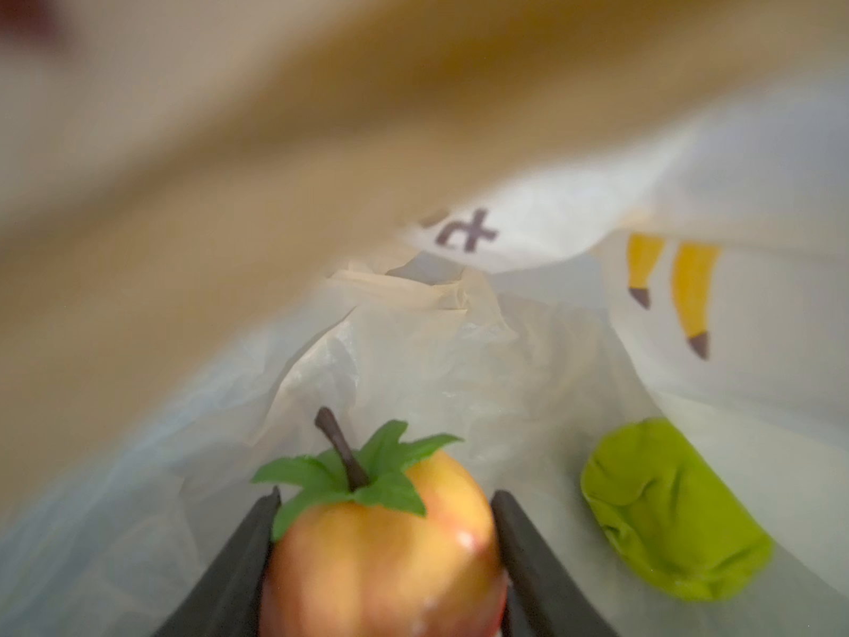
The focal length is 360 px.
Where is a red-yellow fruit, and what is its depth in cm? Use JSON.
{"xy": [371, 571], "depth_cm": 6.9}
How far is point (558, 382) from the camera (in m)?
0.22
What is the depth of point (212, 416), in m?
0.18
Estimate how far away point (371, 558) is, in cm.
7.0
